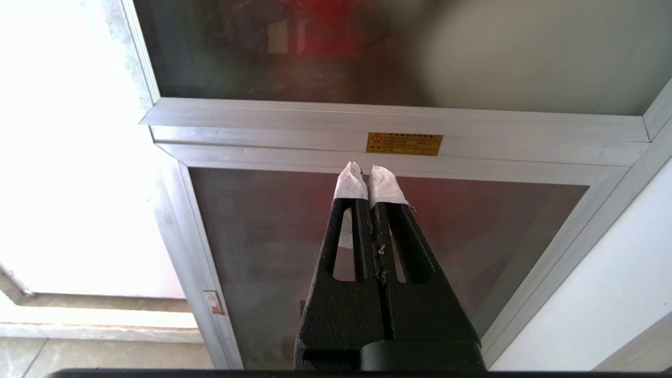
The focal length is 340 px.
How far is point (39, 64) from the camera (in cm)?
53.9
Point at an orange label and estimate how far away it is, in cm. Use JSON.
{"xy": [404, 143], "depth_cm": 39.3}
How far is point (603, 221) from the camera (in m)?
0.48
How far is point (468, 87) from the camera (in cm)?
36.1
